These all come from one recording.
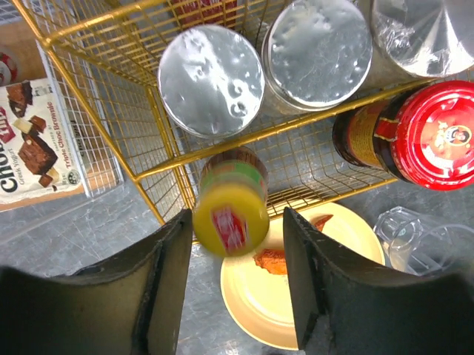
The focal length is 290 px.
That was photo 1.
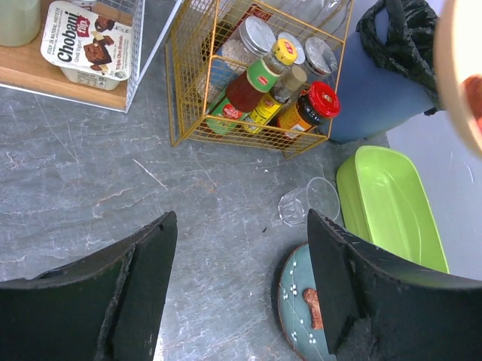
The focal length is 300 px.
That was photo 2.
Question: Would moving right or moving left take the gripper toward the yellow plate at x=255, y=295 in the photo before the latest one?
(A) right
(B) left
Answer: A

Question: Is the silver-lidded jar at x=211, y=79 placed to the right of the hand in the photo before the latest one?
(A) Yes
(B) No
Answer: B

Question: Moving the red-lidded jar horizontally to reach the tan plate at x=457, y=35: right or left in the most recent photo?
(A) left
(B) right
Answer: B

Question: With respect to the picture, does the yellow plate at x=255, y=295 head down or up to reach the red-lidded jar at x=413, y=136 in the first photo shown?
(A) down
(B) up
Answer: B

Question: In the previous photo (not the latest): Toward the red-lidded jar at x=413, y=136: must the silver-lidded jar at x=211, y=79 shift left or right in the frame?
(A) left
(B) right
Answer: B

